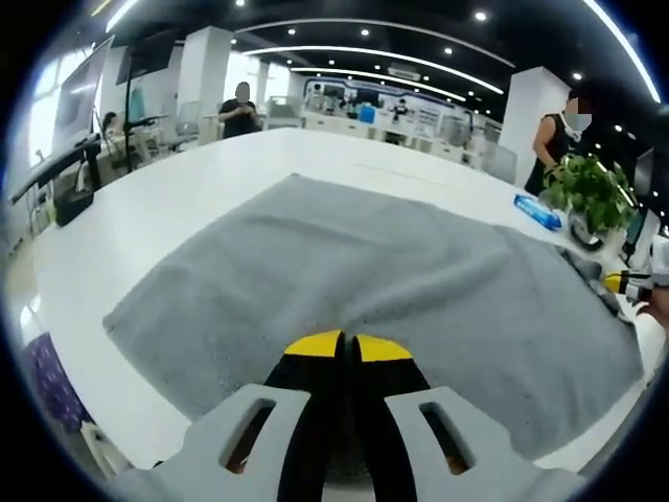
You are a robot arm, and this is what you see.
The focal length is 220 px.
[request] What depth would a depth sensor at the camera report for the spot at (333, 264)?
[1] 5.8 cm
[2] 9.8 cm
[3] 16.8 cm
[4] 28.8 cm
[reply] 3
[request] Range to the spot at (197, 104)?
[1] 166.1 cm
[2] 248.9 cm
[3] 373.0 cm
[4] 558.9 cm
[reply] 2
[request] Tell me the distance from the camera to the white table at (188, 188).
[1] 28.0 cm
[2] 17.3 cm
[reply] 1
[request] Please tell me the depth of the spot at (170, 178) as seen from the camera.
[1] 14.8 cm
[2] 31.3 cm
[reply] 2
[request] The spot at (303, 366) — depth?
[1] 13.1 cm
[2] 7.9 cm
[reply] 2
